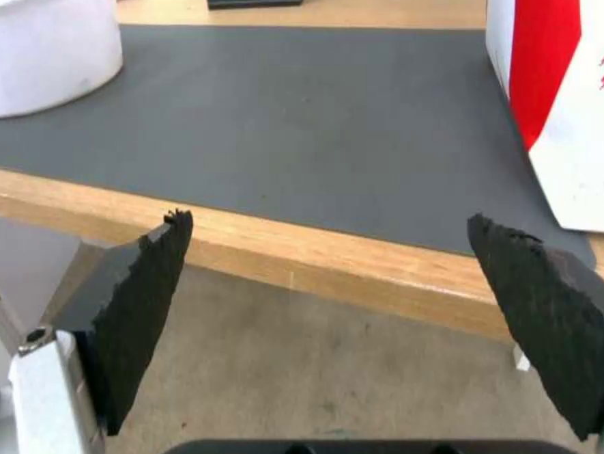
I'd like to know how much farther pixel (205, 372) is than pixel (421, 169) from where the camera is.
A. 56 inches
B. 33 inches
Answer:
B. 33 inches
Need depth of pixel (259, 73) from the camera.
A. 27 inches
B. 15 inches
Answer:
B. 15 inches
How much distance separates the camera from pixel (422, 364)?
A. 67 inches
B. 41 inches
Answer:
B. 41 inches
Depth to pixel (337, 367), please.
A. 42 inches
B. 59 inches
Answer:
A. 42 inches
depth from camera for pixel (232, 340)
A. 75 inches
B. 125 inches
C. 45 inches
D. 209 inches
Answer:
C. 45 inches
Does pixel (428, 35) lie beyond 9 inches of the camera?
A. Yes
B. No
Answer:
A. Yes
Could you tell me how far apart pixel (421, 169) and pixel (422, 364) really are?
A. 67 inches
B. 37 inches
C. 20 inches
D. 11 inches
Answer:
B. 37 inches
